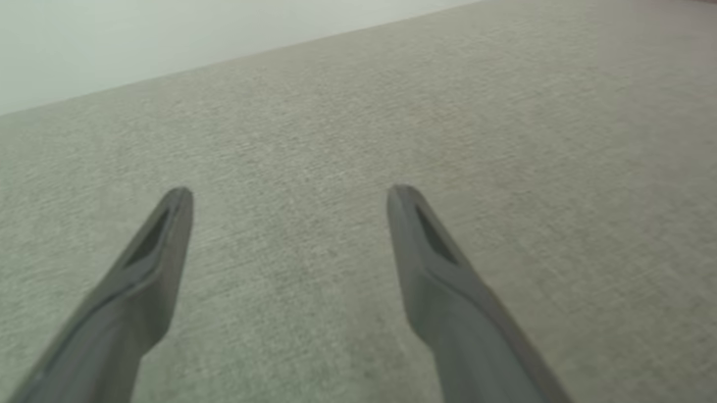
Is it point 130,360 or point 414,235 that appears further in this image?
point 414,235

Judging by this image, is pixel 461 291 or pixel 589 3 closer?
pixel 461 291

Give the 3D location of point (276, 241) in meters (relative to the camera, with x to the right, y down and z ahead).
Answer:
(-0.027, 0.013, 0.156)

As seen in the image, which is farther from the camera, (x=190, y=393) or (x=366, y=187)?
(x=366, y=187)

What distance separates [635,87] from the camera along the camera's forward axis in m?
0.236

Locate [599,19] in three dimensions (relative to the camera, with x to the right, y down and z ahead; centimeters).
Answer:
(14.8, -11.4, 31.5)

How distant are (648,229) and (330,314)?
0.104 meters

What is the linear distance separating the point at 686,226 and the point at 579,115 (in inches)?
2.73

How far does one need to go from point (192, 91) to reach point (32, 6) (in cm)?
23.4

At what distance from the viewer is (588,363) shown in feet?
0.419

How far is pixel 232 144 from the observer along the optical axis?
0.204 metres

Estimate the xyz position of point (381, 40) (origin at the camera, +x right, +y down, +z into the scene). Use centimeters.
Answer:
(1.4, -10.5, 31.4)

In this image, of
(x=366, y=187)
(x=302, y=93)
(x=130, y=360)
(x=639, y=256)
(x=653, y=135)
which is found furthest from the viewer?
(x=302, y=93)

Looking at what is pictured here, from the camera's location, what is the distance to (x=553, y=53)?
0.894 ft

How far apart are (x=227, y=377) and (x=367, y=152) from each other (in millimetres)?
107

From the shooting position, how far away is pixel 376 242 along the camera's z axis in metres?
0.156

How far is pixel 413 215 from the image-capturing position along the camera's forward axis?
101 mm

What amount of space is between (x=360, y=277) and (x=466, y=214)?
0.045 metres

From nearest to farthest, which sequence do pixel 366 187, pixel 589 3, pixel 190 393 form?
pixel 190 393 < pixel 366 187 < pixel 589 3

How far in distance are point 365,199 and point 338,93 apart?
89mm

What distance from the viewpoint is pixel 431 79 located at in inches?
9.84

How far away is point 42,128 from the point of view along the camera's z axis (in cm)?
23.5

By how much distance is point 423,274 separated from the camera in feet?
0.290
